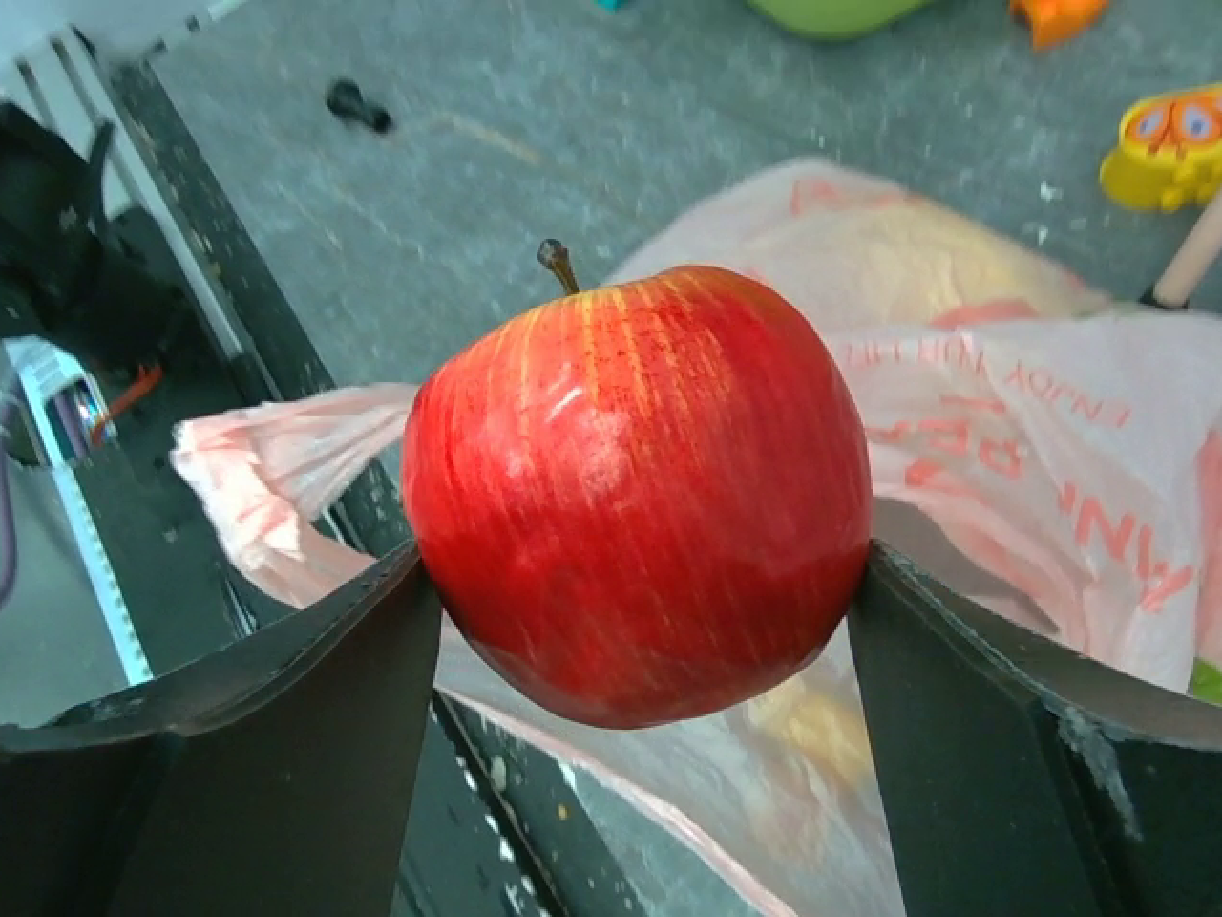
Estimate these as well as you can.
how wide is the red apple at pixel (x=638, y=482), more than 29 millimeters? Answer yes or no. yes
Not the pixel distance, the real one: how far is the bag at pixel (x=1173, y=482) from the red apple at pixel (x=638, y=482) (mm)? 168 millimeters
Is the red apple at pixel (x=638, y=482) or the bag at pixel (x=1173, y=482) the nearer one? the red apple
